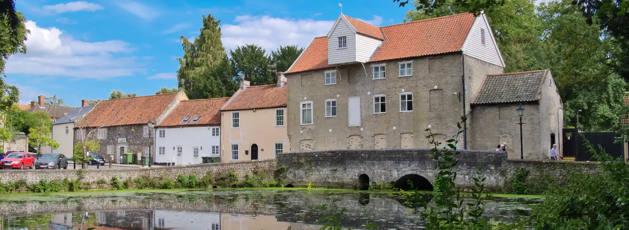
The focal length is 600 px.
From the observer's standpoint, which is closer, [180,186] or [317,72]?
[180,186]

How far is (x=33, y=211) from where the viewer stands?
20.2 m

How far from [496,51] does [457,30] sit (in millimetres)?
4238

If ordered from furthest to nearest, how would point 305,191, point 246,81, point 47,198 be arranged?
point 246,81
point 305,191
point 47,198

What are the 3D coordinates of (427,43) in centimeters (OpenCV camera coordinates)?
(650, -411, 3448)

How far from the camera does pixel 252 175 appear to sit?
109 ft

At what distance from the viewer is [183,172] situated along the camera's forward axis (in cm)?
3177

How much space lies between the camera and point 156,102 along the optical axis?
51.6m

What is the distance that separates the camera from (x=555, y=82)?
1603 inches

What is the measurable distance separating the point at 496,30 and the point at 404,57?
15.2m

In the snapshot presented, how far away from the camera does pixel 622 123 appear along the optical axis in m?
32.9

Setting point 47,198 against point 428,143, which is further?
point 428,143

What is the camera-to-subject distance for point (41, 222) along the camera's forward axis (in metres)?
17.3

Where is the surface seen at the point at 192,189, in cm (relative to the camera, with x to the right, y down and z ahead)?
(-632, 384, 3109)

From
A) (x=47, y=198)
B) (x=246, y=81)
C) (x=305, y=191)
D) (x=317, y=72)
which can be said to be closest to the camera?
(x=47, y=198)

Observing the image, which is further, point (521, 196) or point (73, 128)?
point (73, 128)

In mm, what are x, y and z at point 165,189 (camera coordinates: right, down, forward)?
(-7686, 3825, 30936)

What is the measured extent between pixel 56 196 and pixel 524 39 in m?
35.1

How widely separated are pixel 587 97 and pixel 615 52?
50.5ft

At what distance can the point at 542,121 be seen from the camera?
102 feet

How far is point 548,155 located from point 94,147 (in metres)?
30.0

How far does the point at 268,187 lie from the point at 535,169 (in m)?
14.1

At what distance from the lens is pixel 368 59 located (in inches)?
1416
